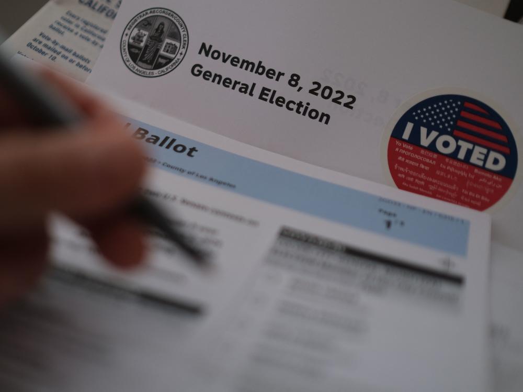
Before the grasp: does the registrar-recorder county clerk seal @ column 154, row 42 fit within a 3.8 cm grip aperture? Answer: Yes
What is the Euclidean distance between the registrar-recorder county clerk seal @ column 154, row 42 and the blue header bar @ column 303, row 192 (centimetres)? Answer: Around 8.3 cm
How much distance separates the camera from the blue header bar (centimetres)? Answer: Around 22.3 cm
